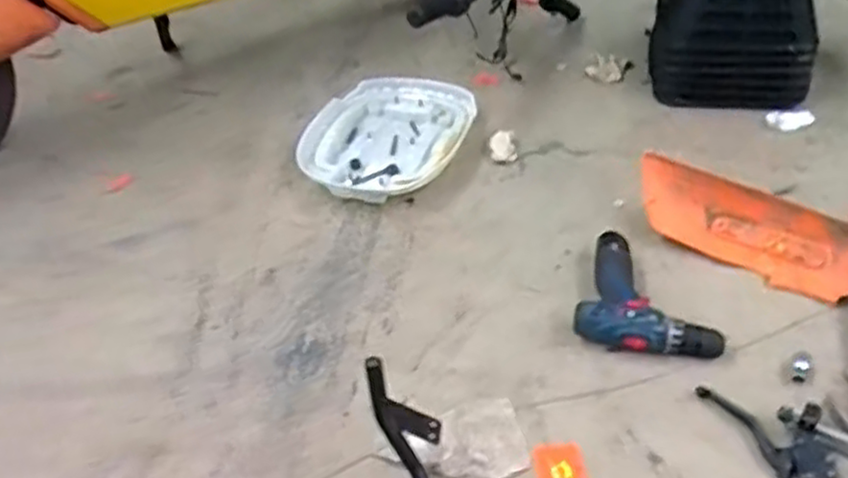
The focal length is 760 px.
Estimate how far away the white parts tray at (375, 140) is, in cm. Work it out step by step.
Opposite edges: (298, 140), (464, 140)
Physical size: about 28.9 cm
Apparent size = 464 - 298 = 166 px
Distance = focal length * physical size / apparent size = 760 * 28.9 / 166 = 132.3 cm
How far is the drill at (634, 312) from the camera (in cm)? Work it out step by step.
Opposite edges: (598, 237), (718, 357)
Physical size: about 22.4 cm
Apparent size = sqrt((718 - 598)^2 + (357 - 237)^2) = 170 px
Distance = focal length * physical size / apparent size = 760 * 22.4 / 170 = 100.1 cm
